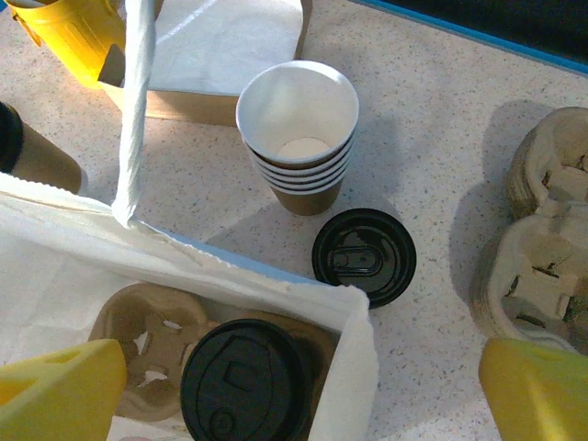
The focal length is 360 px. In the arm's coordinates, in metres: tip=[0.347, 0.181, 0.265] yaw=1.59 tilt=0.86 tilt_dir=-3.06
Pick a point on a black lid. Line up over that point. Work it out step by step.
Black lid: pixel (364, 250)
Where the gripper would land: (316, 367)
Offset right in the picture ≈ 0.046 m
Offset up in the picture ≈ 0.102 m
Picture right, in the arm's axes = (cos(yaw), sin(yaw)) = (cos(1.59), sin(1.59)) = (-0.019, 1.000)
Picture up, in the arm's axes = (-sin(yaw), cos(yaw)) = (-1.000, -0.019)
Move = offset right · picture right + offset up · picture up = 0.046 · (-0.019, 1.000) + 0.102 · (-1.000, -0.019) = (-0.103, 0.044) m
Goal = tip + move = (0.347, 0.181) + (-0.103, 0.044) = (0.244, 0.225) m
Distance to move = √((-0.103)² + 0.044²) = 0.112 m
Lined up before moving (within 0.02 m)? 0.112 ≥ 0.02, so no
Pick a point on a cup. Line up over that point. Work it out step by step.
Cup: pixel (29, 156)
Where the gripper would land: (316, 367)
Offset right in the picture ≈ -0.223 m
Offset up in the picture ≈ 0.157 m
Picture right, in the arm's axes = (cos(yaw), sin(yaw)) = (cos(1.59), sin(1.59)) = (-0.019, 1.000)
Picture up, in the arm's axes = (-sin(yaw), cos(yaw)) = (-1.000, -0.019)
Move = offset right · picture right + offset up · picture up = -0.223 · (-0.019, 1.000) + 0.157 · (-1.000, -0.019) = (-0.153, -0.226) m
Goal = tip + move = (0.347, 0.181) + (-0.153, -0.226) = (0.194, -0.045) m
Distance to move = √((-0.153)² + (-0.226)²) = 0.273 m
Lined up before moving (within 0.02 m)? 0.273 ≥ 0.02, so no
